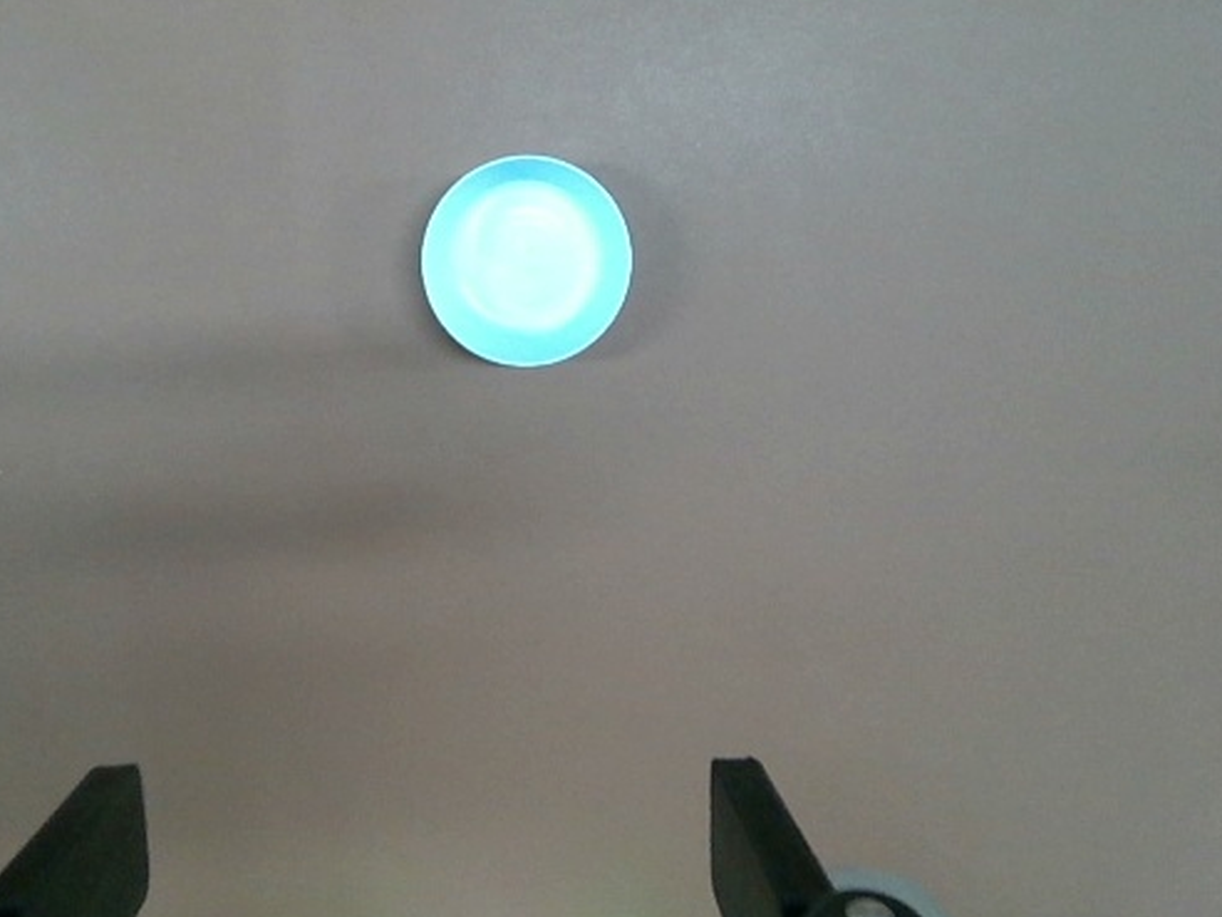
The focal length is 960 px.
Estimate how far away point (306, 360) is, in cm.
61.2
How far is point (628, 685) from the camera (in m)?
0.655
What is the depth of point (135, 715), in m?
0.676
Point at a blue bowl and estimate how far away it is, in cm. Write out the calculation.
Position in the image: (526, 261)
Edges: (422, 261), (630, 261)
Size in pixels = 630 - 422 = 208 px
True size ≈ 12.4 cm
Depth = focal length × true size / size in pixels = 960 × 12.4 / 208 = 57.2 cm
